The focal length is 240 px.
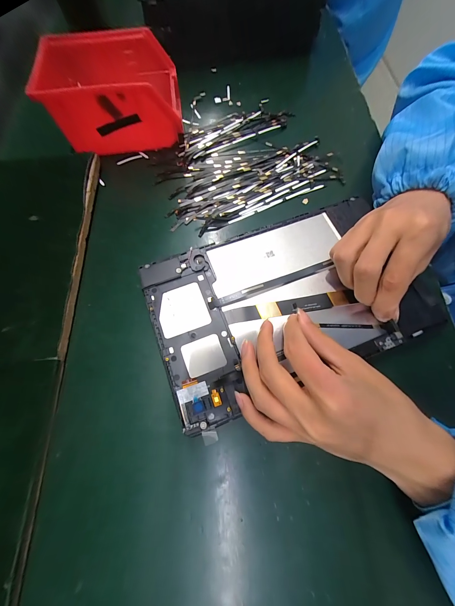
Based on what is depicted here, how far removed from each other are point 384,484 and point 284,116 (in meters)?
0.404

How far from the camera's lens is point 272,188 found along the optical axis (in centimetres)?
27.0

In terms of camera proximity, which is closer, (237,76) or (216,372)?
(216,372)

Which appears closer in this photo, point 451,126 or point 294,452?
point 294,452

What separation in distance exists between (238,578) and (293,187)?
344mm

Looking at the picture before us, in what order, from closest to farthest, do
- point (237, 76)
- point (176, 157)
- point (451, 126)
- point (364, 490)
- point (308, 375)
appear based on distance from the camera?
point (308, 375) < point (364, 490) < point (451, 126) < point (176, 157) < point (237, 76)

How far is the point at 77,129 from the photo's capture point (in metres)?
0.262

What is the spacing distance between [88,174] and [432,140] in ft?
1.103

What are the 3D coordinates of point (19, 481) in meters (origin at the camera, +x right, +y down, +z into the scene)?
(-0.149, 0.128, 0.169)

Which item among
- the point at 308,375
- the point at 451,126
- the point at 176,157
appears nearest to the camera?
the point at 308,375

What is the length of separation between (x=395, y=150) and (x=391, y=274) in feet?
0.435

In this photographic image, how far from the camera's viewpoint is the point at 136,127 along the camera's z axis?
0.269 metres

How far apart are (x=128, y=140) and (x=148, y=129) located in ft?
0.099

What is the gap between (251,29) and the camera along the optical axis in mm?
317

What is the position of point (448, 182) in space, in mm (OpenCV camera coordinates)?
(184, -100, 197)

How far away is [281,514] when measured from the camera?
0.169m

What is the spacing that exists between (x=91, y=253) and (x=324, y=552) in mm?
315

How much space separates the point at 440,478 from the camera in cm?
14.2

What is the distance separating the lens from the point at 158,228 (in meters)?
0.257

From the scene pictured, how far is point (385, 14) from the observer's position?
0.543 m

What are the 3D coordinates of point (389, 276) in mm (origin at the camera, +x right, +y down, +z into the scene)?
(120, -19, 174)

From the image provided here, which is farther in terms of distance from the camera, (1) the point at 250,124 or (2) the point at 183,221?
(1) the point at 250,124

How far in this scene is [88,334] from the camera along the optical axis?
0.708ft
